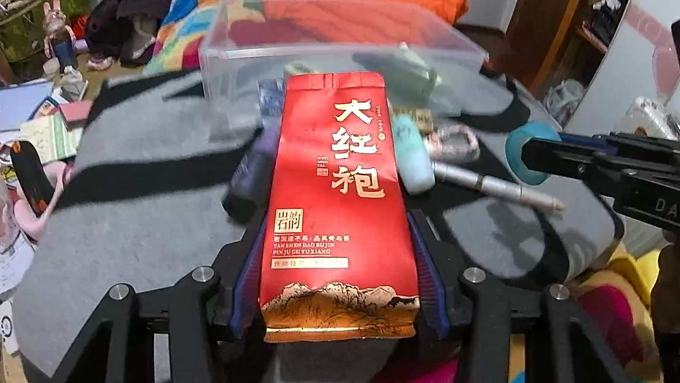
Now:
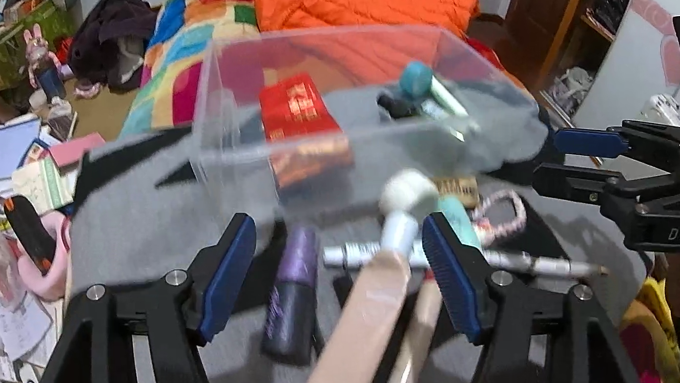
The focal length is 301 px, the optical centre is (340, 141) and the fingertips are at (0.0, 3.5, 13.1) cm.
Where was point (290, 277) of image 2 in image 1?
[259, 149]
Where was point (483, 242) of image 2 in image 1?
[430, 153]
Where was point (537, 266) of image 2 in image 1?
[485, 183]
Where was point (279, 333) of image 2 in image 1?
[242, 182]
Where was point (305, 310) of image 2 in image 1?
[266, 174]
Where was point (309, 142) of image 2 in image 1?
[296, 60]
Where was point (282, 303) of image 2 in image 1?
[249, 164]
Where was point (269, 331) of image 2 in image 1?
[233, 182]
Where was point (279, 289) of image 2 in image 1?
[249, 155]
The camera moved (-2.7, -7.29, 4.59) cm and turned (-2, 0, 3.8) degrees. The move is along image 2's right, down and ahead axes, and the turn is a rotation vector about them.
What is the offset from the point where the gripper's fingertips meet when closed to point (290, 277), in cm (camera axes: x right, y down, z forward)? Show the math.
In image 1: (259, 149)
Lens distortion: too large to triangulate
Depth ≈ 15.1 cm
Right of the camera ≈ -2.7 cm
Down from the camera ≈ 7.4 cm
Offset = (right, down, depth) - fingertips = (-2.7, 7.4, 15.1) - (0.0, 3.5, 13.1) = (-2.7, 3.9, 2.0) cm
Would the fingertips close on that exact spot? no
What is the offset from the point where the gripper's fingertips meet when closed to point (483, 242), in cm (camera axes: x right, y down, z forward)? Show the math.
In image 1: (430, 153)
Lens distortion: too large to triangulate
Depth ≈ 18.1 cm
Right of the camera ≈ 9.8 cm
Down from the camera ≈ 7.0 cm
Offset = (right, down, depth) - fingertips = (9.8, 7.0, 18.1) - (0.0, 3.5, 13.1) = (9.8, 3.5, 5.0) cm
Would the fingertips close on that exact spot? no
